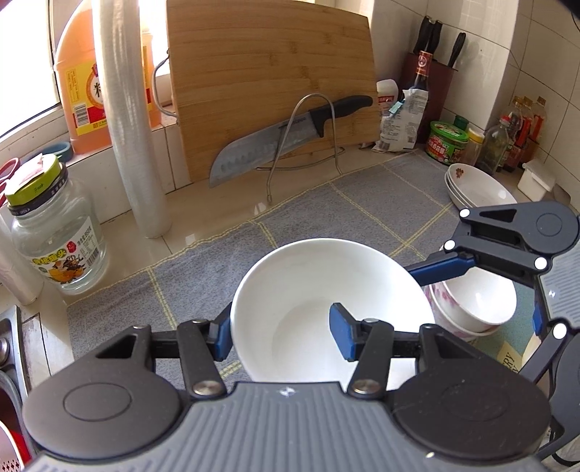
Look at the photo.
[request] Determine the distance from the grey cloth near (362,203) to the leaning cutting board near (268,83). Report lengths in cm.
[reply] My estimate is 22.3 centimetres.
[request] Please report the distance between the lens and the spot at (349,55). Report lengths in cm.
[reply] About 36.4 centimetres.
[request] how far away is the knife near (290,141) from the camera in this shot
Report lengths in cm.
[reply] The depth is 36.3 centimetres.
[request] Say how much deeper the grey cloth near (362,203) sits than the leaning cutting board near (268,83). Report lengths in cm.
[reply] Just about 8.5 centimetres.
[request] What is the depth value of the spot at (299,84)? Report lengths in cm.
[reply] 34.1 centimetres.
